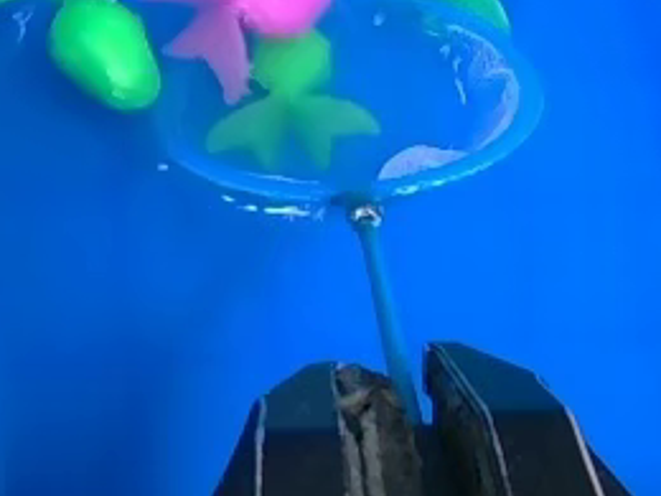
How far is point (110, 245) from where the picture was taken? Tell me briefly.

18.7 centimeters.

Which of point (123, 138) and point (542, 431) is at the front, depth-wise? Tell me briefly.

Should be point (542, 431).

Checking: how far is point (204, 39) from my camera right now? Tell me briefly.

Point (204, 39) sits about 19.6 centimeters away.

Report the depth value at point (161, 82). Tell me briefly.

19.3 centimeters.

Quick check: how far is point (123, 138) from point (204, 39)? Tell me briefly.

About 2.5 centimeters, straight-line.

Tell me the distance from the camera to point (184, 57). Tell me briefly.

Roughly 19.6 centimeters from the viewpoint.

How far away does point (629, 370) sit from the point where this was shot? Tell me briefly.

About 21.3 centimeters from the camera.

